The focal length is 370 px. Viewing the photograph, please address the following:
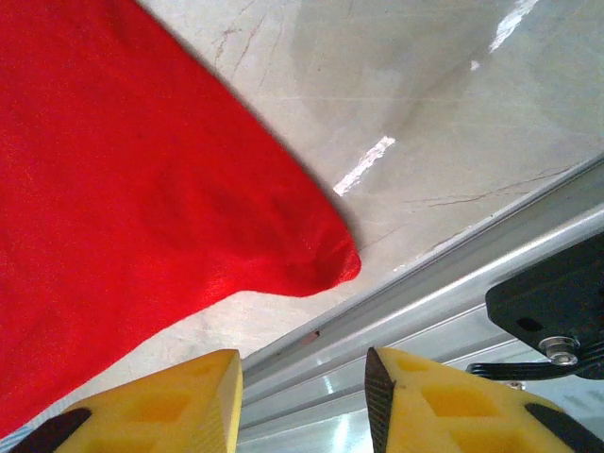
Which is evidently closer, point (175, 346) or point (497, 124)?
point (497, 124)

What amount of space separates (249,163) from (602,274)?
4.79 inches

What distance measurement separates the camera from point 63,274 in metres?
0.203

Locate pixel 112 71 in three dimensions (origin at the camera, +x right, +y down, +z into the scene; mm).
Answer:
(-57, -48, 113)

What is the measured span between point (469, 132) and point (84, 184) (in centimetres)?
14.4

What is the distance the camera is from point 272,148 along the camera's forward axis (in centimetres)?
12.1

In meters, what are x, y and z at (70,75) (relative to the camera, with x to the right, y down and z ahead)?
(-0.072, -0.048, 0.116)

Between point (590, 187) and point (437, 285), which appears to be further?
point (437, 285)

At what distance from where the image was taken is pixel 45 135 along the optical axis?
5.33 inches

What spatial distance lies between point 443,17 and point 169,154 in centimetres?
9.4

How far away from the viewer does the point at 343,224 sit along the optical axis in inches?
5.39

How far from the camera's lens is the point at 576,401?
192 mm

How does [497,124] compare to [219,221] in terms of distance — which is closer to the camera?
[497,124]

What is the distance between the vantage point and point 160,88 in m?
0.113

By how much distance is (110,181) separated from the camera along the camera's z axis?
14.6 cm

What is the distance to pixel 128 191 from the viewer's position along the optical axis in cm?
14.8

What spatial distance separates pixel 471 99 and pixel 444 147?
0.051 feet

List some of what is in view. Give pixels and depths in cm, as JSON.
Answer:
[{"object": "red t-shirt", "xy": [331, 263], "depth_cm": 15.1}]
